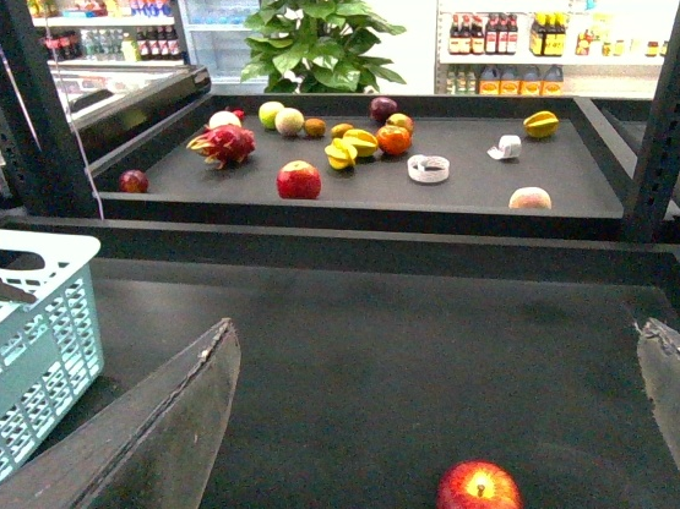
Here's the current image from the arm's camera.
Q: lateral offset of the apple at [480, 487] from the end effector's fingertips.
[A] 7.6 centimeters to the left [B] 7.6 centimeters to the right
B
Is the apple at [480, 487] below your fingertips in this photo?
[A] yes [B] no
A
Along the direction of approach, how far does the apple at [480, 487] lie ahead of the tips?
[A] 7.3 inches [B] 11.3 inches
A
